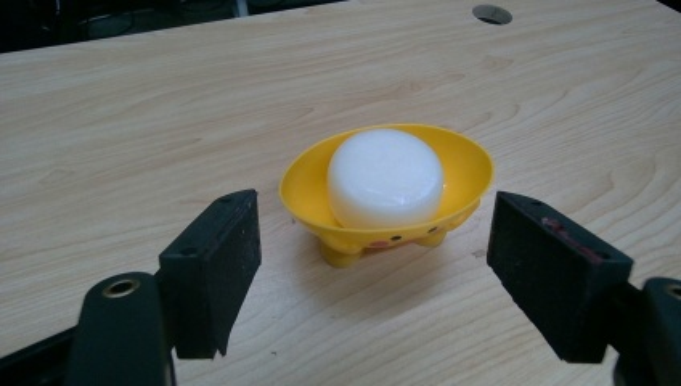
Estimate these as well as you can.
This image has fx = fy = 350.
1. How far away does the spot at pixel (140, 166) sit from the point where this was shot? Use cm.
26.2cm.
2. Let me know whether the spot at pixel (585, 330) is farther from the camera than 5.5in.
No.
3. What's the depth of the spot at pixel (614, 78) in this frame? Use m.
0.366m.
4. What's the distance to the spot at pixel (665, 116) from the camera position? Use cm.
33.2cm.
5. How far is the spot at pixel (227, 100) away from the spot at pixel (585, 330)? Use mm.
304mm.
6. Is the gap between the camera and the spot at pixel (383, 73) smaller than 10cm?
No.
